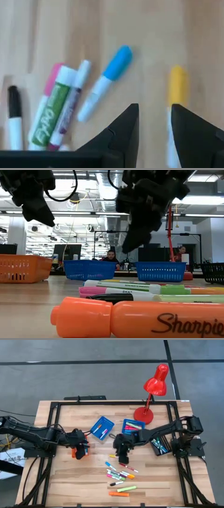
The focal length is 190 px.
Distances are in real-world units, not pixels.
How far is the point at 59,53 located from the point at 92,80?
2.14 inches

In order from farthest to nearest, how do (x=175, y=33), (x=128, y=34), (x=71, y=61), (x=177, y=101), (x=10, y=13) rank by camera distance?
(x=10, y=13), (x=71, y=61), (x=128, y=34), (x=175, y=33), (x=177, y=101)

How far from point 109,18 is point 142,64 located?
0.219ft

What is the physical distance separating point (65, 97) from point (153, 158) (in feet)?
0.338

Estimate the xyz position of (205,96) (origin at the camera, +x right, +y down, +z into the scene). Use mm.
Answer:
(82, 11, 160)

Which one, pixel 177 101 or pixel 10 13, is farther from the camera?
pixel 10 13

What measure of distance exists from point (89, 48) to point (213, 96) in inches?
5.33

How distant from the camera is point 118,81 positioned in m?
0.196

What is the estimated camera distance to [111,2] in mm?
217

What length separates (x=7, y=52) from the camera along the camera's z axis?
264 millimetres

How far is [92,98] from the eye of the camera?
0.630 feet

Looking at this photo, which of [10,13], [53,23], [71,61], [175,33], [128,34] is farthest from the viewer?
[10,13]

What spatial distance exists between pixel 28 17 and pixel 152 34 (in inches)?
6.62

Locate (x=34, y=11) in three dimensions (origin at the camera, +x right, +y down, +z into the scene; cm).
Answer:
(-9.9, -9.3, 26.0)

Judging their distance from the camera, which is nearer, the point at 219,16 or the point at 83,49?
the point at 219,16

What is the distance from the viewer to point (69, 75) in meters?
0.201

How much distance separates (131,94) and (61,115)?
2.86 inches

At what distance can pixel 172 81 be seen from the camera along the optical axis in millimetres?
164

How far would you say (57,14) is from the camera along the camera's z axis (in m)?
0.244

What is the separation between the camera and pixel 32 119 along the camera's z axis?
0.228 m

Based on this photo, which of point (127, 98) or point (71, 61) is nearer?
point (127, 98)

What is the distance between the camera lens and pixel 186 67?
17.1 cm

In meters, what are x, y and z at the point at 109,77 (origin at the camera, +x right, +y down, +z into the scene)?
(-0.002, -0.006, 0.188)
